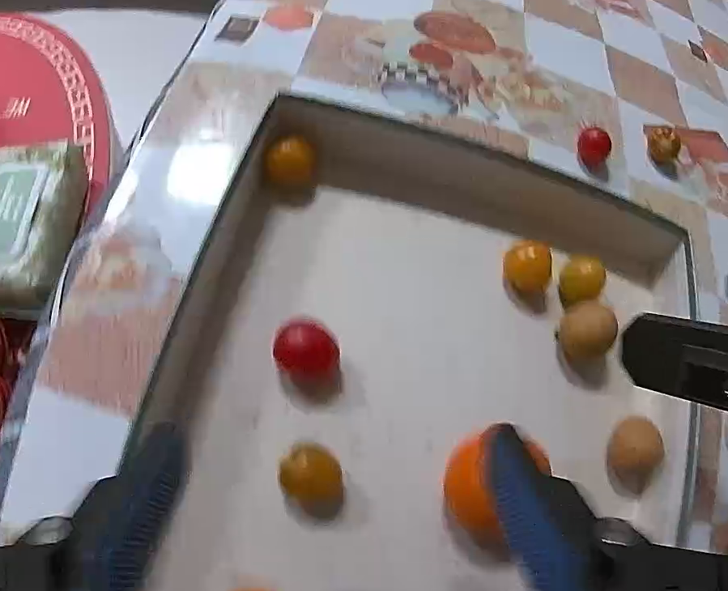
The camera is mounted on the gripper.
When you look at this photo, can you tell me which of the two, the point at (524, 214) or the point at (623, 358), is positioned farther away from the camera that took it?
The point at (524, 214).

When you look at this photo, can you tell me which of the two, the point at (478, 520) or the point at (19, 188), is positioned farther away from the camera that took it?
The point at (19, 188).

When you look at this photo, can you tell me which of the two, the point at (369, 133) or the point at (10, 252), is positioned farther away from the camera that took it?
The point at (10, 252).

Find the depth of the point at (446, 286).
About 21.4 centimetres.

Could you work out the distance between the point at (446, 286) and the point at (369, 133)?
About 7.5 centimetres.

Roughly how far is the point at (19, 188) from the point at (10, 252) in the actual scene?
About 6.5 centimetres.

